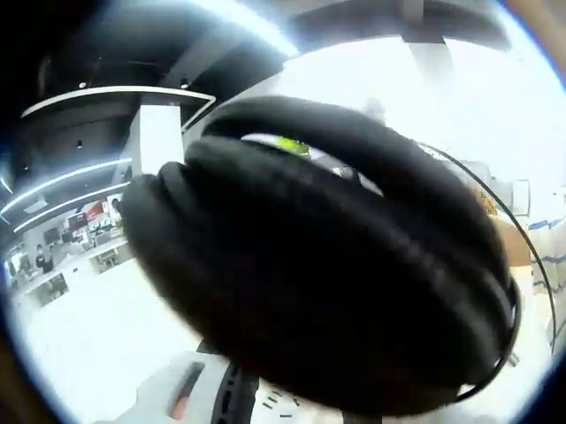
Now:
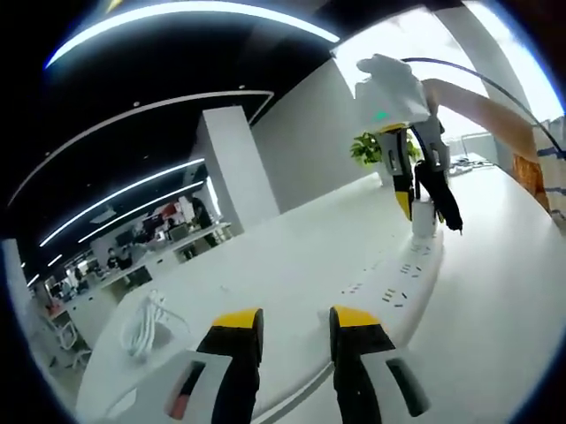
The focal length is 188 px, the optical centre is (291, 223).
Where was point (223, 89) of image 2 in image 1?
[165, 86]
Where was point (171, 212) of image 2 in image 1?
[98, 211]
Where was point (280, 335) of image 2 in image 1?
out of view
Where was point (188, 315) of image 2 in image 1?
out of view
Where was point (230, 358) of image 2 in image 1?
on the gripper
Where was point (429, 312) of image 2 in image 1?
out of view
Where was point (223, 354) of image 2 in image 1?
on the gripper
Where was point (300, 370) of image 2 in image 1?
out of view
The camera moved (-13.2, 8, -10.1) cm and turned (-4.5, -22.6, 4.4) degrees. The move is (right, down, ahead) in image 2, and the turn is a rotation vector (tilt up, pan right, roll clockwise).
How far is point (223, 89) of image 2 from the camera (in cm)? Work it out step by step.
Same point in image 1: (165, 86)
Lens distortion: too large to triangulate
Depth ≈ 211.7 cm
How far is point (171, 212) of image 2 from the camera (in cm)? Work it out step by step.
Same point in image 1: (98, 211)
Lens distortion: too large to triangulate
Depth ≈ 415.9 cm
